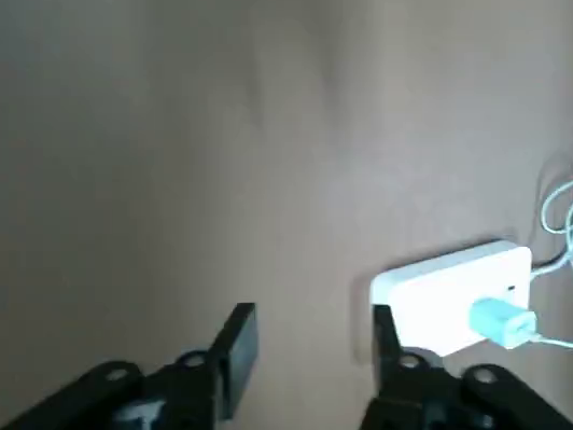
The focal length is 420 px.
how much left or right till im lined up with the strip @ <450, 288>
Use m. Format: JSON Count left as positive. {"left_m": -0.106}
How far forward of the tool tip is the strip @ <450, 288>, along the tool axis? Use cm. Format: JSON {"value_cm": 21.5}
